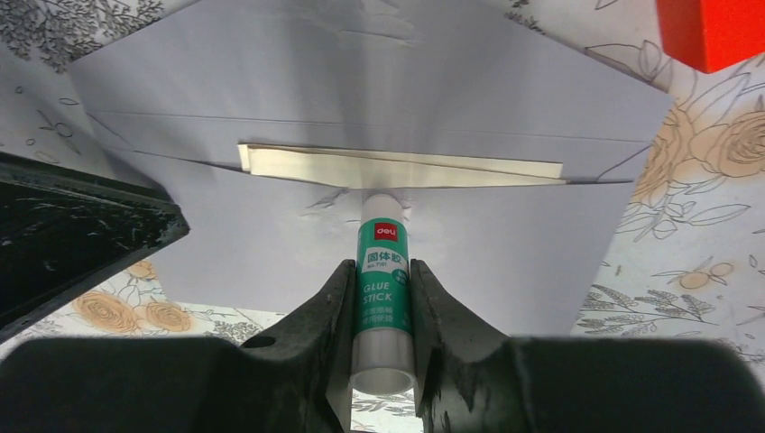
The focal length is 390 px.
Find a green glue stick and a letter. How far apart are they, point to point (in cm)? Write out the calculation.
Green glue stick: pixel (383, 270), depth ≈ 13.0 cm
Letter: pixel (396, 166), depth ≈ 15.7 cm
Gap across the image ≈ 3.9 cm
Depth gap = 15.7 - 13.0 = 2.7 cm
Straight-line distance = √(gap across the image² + depth gap²) = √(3.9² + 2.7²) = 4.7 cm
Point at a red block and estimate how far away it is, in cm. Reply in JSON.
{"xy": [714, 32], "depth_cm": 9.7}
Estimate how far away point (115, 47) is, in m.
0.140
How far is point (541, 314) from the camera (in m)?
0.198
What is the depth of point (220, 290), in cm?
21.2
